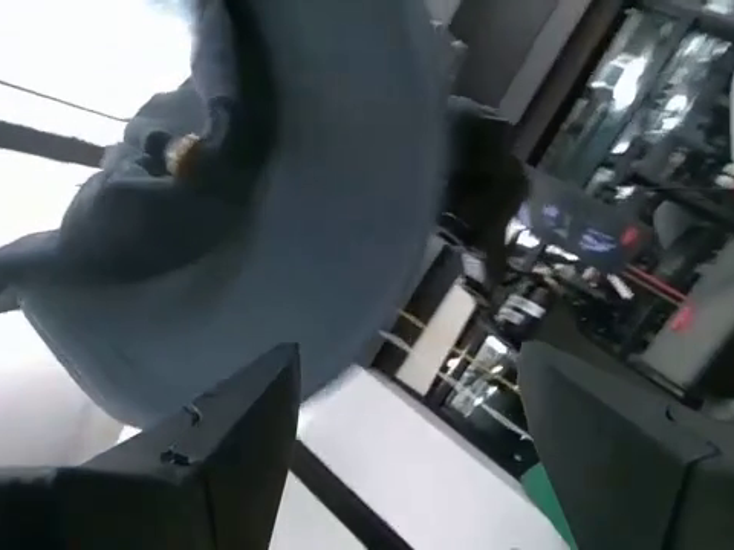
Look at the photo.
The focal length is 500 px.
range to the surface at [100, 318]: 18.7cm
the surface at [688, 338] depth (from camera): 114.7cm
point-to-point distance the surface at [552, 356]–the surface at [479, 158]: 25.9cm
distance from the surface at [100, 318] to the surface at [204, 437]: 14.7cm
